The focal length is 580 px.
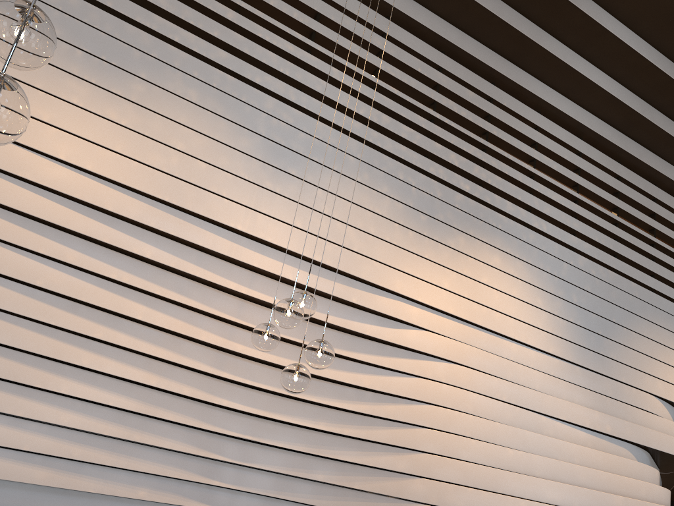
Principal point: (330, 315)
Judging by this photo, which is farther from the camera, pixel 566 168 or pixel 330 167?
pixel 566 168

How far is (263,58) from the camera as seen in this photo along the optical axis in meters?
4.11

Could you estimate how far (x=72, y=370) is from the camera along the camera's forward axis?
3511mm

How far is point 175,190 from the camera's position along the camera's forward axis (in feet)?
12.0

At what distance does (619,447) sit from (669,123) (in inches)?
129

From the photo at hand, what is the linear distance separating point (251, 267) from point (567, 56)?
3579 mm

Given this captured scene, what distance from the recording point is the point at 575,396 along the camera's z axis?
16.7 feet

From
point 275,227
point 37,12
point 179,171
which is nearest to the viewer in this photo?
point 37,12

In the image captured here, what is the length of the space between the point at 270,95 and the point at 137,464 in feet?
8.91

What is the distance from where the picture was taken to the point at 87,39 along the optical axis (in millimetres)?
3531

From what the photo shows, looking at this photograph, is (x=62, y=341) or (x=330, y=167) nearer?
(x=62, y=341)

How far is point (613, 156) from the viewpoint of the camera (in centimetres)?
603

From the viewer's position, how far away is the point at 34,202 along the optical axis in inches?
130

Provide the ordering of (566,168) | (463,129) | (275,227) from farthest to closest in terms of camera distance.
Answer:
(566,168) > (463,129) > (275,227)

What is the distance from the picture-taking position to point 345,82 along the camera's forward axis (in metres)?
4.43

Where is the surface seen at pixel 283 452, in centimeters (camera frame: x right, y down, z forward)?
(-35, 103, 437)

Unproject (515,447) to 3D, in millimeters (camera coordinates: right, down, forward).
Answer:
(1454, 1036, 4565)

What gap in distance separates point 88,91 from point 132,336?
1496 mm

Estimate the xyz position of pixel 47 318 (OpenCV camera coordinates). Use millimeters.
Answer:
(-1640, 16, 3368)

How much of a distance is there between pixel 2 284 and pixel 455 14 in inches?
162

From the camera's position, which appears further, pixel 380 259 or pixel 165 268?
pixel 380 259

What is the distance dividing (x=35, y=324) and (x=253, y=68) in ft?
7.34

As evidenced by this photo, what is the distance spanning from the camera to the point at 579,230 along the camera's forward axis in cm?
547
